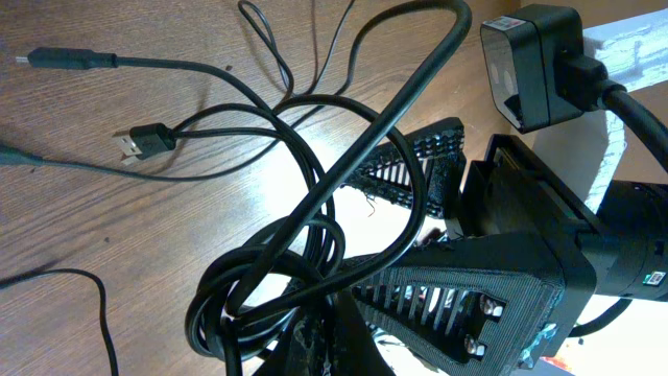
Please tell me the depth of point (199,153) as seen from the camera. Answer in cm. About 30.5 centimetres.
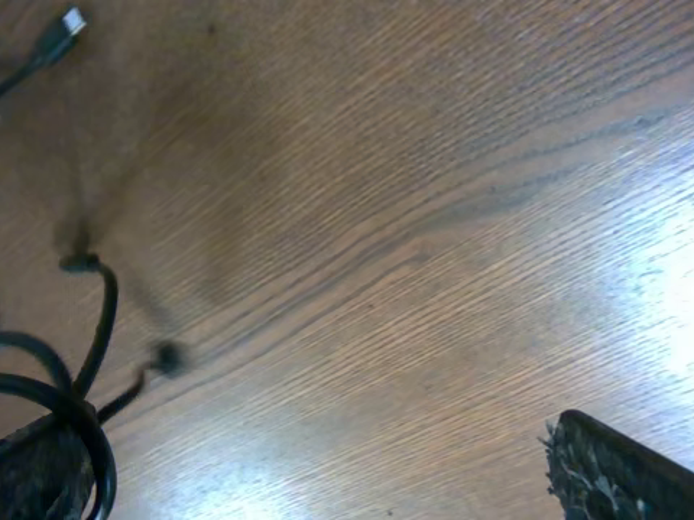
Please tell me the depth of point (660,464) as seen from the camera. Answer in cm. About 7.0 centimetres.
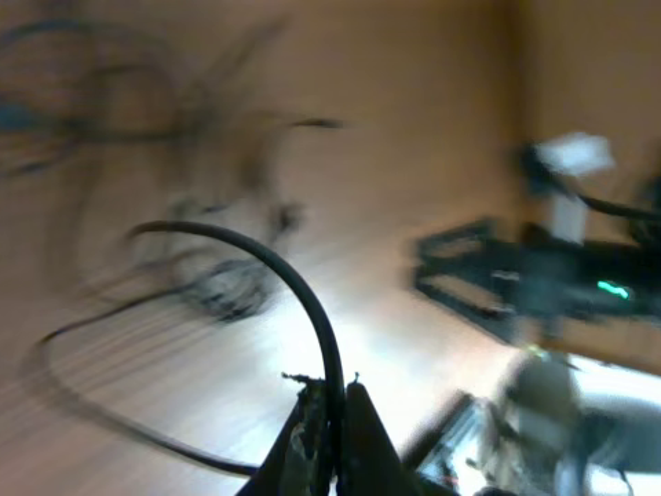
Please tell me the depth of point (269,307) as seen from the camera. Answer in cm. About 43.3 centimetres.
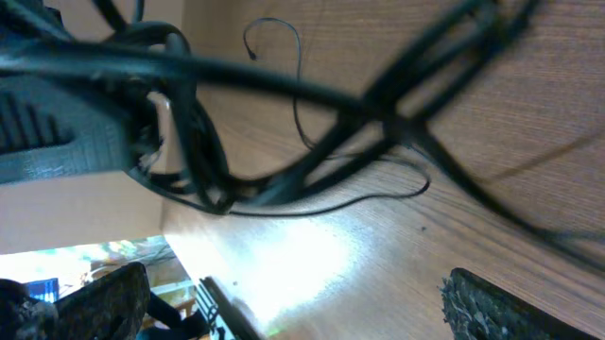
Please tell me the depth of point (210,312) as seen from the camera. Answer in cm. About 59.1 centimetres.
